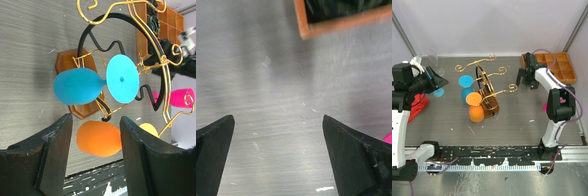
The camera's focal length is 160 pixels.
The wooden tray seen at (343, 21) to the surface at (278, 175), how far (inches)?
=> Approximately 10in
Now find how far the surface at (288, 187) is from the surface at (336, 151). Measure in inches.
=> Approximately 9in
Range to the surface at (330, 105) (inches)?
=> Approximately 9in
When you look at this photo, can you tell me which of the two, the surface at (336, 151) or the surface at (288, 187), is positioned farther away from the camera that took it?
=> The surface at (288, 187)
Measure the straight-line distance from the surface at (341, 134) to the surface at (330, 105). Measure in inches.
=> Approximately 4in
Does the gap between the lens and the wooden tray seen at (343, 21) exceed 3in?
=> Yes
